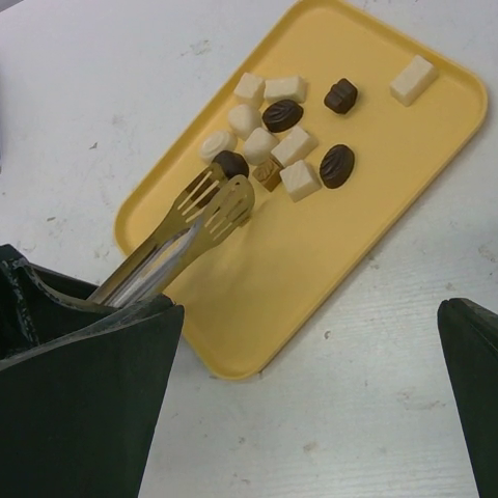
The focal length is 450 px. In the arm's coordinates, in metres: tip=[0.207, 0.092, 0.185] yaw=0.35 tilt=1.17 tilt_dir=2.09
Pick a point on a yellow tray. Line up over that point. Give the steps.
Yellow tray: at (259, 282)
Where the gripper would land: (408, 338)
Gap right in the picture ≈ -0.120 m
Gap up in the picture ≈ 0.048 m
Picture right, in the arm's axes = (cos(yaw), sin(yaw)) = (cos(0.35), sin(0.35)) = (0.939, 0.343)
Picture up, in the arm's axes = (-sin(yaw), cos(yaw)) = (-0.343, 0.939)
Move = gap right * picture right + gap up * picture up = -0.120 * (0.939, 0.343) + 0.048 * (-0.343, 0.939) = (-0.129, 0.004) m
Goal = tip + move = (0.207, 0.092) + (-0.129, 0.004) = (0.078, 0.096) m
Length of the move = sqrt((-0.129)^2 + 0.004^2) = 0.129 m
Lined up already (within 0.02 m)? 0.129 >= 0.02, so no
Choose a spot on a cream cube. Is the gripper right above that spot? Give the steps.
Cream cube: at (299, 176)
Where the gripper would land: (408, 338)
Gap right in the picture ≈ -0.079 m
Gap up in the picture ≈ 0.130 m
Picture right, in the arm's axes = (cos(yaw), sin(yaw)) = (cos(0.35), sin(0.35)) = (0.939, 0.343)
Picture up, in the arm's axes = (-sin(yaw), cos(yaw)) = (-0.343, 0.939)
Move = gap right * picture right + gap up * picture up = -0.079 * (0.939, 0.343) + 0.130 * (-0.343, 0.939) = (-0.119, 0.095) m
Goal = tip + move = (0.207, 0.092) + (-0.119, 0.095) = (0.088, 0.187) m
Length of the move = sqrt((-0.119)^2 + 0.095^2) = 0.152 m
Lined up (within 0.02 m)? 0.152 >= 0.02, so no
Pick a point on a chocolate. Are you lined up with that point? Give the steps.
Chocolate: at (284, 113)
Where the gripper would land: (408, 338)
Gap right in the picture ≈ -0.094 m
Gap up in the picture ≈ 0.193 m
Picture right, in the arm's axes = (cos(yaw), sin(yaw)) = (cos(0.35), sin(0.35)) = (0.939, 0.343)
Picture up, in the arm's axes = (-sin(yaw), cos(yaw)) = (-0.343, 0.939)
Move = gap right * picture right + gap up * picture up = -0.094 * (0.939, 0.343) + 0.193 * (-0.343, 0.939) = (-0.154, 0.149) m
Goal = tip + move = (0.207, 0.092) + (-0.154, 0.149) = (0.053, 0.241) m
Length of the move = sqrt((-0.154)^2 + 0.149^2) = 0.214 m
Lined up (within 0.02 m)? 0.214 >= 0.02, so no
